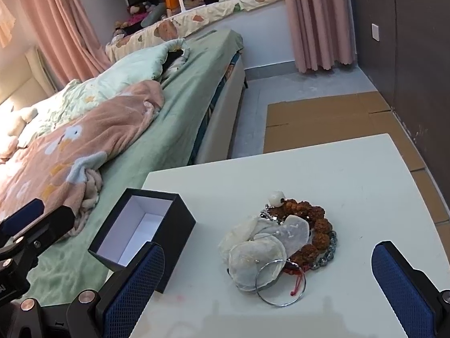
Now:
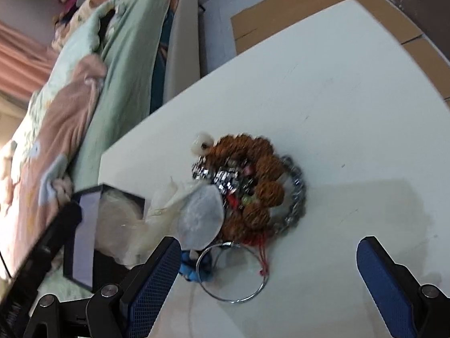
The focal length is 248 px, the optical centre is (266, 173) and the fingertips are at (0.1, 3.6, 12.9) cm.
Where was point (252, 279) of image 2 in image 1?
[285, 296]
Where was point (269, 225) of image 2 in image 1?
[312, 261]
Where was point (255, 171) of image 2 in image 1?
[315, 225]
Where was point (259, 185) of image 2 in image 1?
[318, 234]
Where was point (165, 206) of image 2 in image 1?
[242, 232]
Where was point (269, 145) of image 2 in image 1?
[324, 213]
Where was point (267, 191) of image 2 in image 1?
[322, 239]
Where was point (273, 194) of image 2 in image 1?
[325, 242]
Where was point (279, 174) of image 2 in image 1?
[327, 231]
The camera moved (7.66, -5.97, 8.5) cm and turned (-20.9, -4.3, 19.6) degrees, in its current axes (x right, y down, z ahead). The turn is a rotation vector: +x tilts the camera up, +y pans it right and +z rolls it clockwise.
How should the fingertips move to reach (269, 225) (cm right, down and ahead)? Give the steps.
Same point in image 1: (312, 261)
Lens distortion: small
Corrected for the turn = (312, 261) rotated by (20.9, 4.3, -19.6) degrees = (340, 147)
Shift in y = 147 − 225 = -78 px
Pixels from centre = 147 − 173 = -26 px
Depth = (focal length × move down − pixels from centre × move ahead) / shift = (248 × (-5.97) − (-26) × 8.5) / (-78) = (-1480.56 − (-221)) / (-78) = -1259.56 / (-78) = 16.1 cm
Right of the camera = (x − centre x) × depth / focal length = (269 − 266) × 16.1 / 248 = 0.2 cm
Down from the camera = (y − centre y) × depth / focal length = (225 − 173) × 16.1 / 248 = 3.4 cm
From the fingertips = (right, down, depth) − fingertips = (0.2, 3.4, 16.1) − (0.1, 3.6, 12.9) = (0.1, -0.2, 3.2) cm
Between the fingers? no
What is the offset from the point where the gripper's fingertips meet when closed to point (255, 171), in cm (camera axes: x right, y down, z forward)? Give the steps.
Same point in image 1: (315, 225)
Lens distortion: small
Corrected for the turn = (315, 225) rotated by (20.9, 4.3, -19.6) degrees = (334, 112)
Shift in x = 334 − 255 = 79 px
Pixels from centre = 334 − 266 = 68 px
Depth = (focal length × move right − pixels from centre × move ahead) / shift = (248 × 7.66 − 68 × 8.5) / 79 = (1899.68 − 578) / 79 = 1321.68 / 79 = 16.7 cm
Right of the camera = (x − centre x) × depth / focal length = (255 − 266) × 16.7 / 248 = -0.7 cm
Down from the camera = (y − centre y) × depth / focal length = (171 − 173) × 16.7 / 248 = -0.1 cm
From the fingertips = (right, down, depth) − fingertips = (-0.7, -0.1, 16.7) − (0.1, 3.6, 12.9) = (-0.8, -3.7, 3.8) cm
Between the fingers? no
